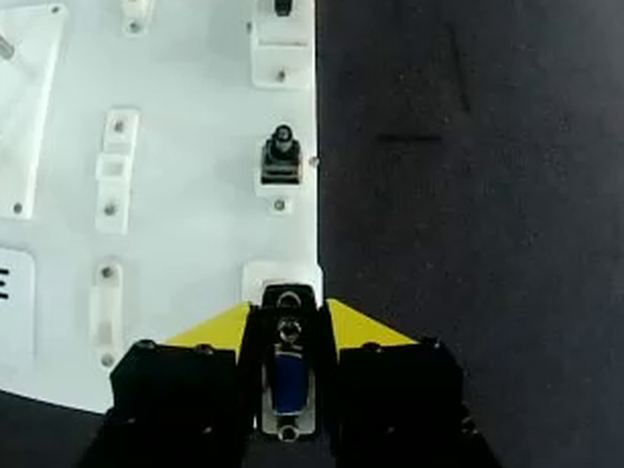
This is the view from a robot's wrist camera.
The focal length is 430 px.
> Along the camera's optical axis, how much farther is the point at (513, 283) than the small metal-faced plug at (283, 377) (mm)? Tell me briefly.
113 millimetres behind.
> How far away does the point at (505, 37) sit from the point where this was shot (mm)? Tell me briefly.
Roughly 225 millimetres from the viewpoint.
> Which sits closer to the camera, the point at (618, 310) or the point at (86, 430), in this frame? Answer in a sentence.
The point at (86, 430) is in front.
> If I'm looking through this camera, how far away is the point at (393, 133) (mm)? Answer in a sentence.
I'd estimate 212 millimetres.
